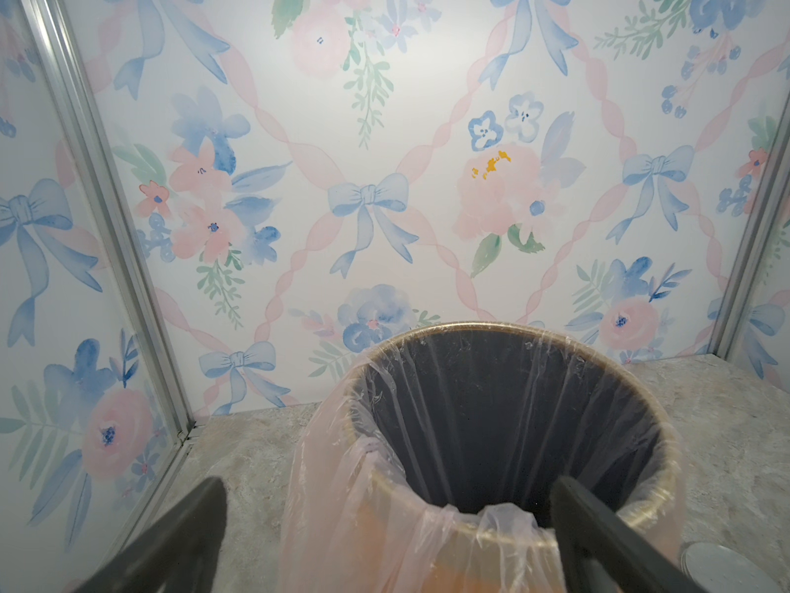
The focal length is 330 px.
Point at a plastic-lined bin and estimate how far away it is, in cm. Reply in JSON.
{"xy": [470, 410], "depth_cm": 34.7}
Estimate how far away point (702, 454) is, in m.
0.504
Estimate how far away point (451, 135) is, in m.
0.568
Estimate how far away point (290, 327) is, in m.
0.638
